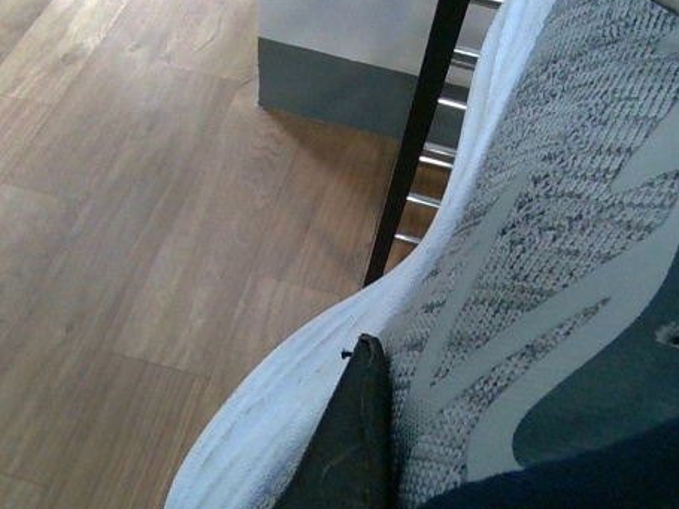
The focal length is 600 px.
- which is nearer, the spot at (664, 400) or the spot at (167, 117)
- The spot at (664, 400)
- which is nearer, the spot at (343, 476) or the spot at (209, 367)
- The spot at (343, 476)
- which is nearer, the spot at (397, 393) or the spot at (120, 245)
- The spot at (397, 393)
- How far is the spot at (588, 275) from where the picture was taken, in cm?
- 7.9cm
- What is the distance between the spot at (588, 275) and the spot at (343, 476), measured point to point, in cm?
- 4.1cm
